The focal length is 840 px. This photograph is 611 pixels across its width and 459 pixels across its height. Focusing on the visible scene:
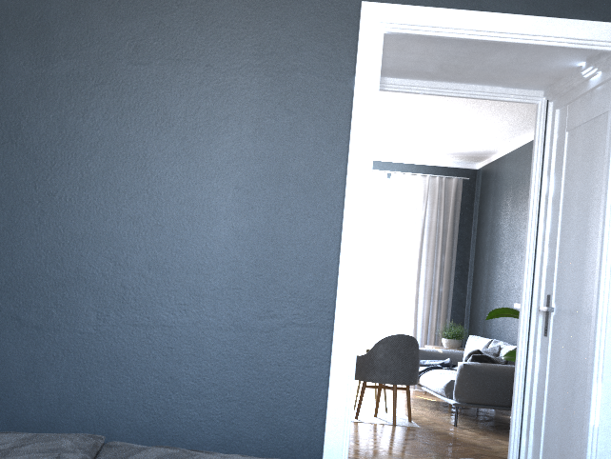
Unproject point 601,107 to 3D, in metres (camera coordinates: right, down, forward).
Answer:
(1.32, -0.55, 3.94)

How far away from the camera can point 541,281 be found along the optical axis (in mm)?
4410

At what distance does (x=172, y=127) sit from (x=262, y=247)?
61 centimetres

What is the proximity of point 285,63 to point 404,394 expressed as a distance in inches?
288

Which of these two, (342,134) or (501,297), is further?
(501,297)

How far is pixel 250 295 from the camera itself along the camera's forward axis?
344cm

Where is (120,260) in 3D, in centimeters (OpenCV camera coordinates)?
(-76, 13, 341)

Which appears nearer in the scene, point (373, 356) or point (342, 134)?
point (342, 134)

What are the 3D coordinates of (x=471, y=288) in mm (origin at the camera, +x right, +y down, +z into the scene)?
(2143, 764, 11097)

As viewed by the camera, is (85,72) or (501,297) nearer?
(85,72)

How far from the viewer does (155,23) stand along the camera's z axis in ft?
11.5

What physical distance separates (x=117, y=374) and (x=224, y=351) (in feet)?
1.46

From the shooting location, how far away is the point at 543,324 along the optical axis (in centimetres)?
435

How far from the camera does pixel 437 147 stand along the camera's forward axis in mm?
10358

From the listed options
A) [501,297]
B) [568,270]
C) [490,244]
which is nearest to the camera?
[568,270]

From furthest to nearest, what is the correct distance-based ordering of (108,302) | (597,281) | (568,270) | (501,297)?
(501,297) → (568,270) → (597,281) → (108,302)

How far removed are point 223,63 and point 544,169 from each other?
1.90 metres

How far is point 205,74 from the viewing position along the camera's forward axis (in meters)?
3.49

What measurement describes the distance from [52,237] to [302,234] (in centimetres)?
102

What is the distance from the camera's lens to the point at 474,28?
11.7 ft

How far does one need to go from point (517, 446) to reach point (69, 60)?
9.52 ft

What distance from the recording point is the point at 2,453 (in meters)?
1.86

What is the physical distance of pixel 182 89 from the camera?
348cm
